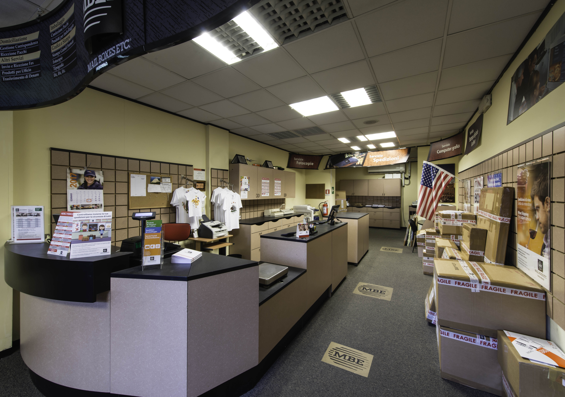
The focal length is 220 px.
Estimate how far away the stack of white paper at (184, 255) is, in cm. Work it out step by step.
Opposite edges: (171, 256), (201, 255)
Physical span ≈ 21.1 cm
Span in the image = √((201 − 171)² + (256 − 255)²) = 30 px
Distance from the camera = focal length × physical span ÷ span in the image = 220 × 21.1 ÷ 30 = 154.7 cm
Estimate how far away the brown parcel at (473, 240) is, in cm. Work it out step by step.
Opposite edges: (475, 225), (470, 260)
Physical span ≈ 35.9 cm
Span in the image = √((475 − 470)² + (260 − 225)²) = 35 px
Distance from the camera = focal length × physical span ÷ span in the image = 220 × 35.9 ÷ 35 = 225.7 cm
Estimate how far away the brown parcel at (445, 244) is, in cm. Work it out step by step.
Opposite edges: (434, 248), (458, 248)
Physical span ≈ 32.2 cm
Span in the image = 458 − 434 = 24 px
Distance from the camera = focal length × physical span ÷ span in the image = 220 × 32.2 ÷ 24 = 295.2 cm
